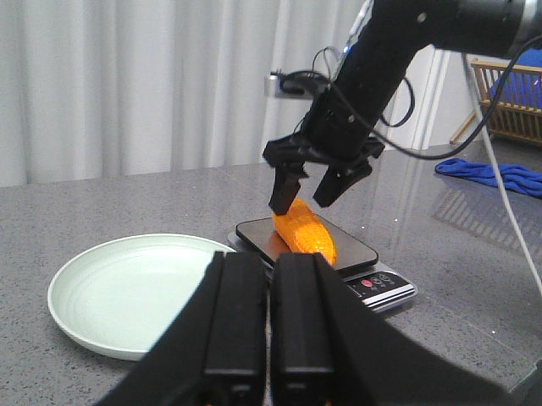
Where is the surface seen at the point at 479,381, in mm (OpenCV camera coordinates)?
(31, 29, 62)

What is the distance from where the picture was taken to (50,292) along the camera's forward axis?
368mm

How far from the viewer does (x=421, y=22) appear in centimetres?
34.8

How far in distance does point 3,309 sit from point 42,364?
90 mm

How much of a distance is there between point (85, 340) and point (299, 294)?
0.936 feet

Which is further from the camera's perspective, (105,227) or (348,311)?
(105,227)

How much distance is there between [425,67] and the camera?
1140 mm

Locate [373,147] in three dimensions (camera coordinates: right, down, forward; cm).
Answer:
(10.9, -4.0, 44.7)

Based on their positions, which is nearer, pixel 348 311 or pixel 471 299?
pixel 348 311

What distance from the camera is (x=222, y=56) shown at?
75.9 centimetres

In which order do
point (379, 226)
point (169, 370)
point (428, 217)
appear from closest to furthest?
point (169, 370) → point (379, 226) → point (428, 217)

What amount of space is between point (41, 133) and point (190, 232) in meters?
0.308

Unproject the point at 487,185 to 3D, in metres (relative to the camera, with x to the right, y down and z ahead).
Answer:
(0.488, 0.003, 0.947)

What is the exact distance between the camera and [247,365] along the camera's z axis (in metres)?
0.072

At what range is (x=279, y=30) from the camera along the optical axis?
833mm

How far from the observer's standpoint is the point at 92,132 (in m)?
0.698

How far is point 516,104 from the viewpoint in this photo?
1331 mm

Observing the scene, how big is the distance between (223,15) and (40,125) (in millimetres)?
361

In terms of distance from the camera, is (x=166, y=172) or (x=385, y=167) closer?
(x=166, y=172)

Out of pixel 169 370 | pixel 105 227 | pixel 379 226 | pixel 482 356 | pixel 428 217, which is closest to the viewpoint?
pixel 169 370

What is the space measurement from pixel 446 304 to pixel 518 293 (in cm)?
11.3

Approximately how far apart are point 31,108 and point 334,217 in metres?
0.504

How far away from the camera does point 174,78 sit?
73.3 cm
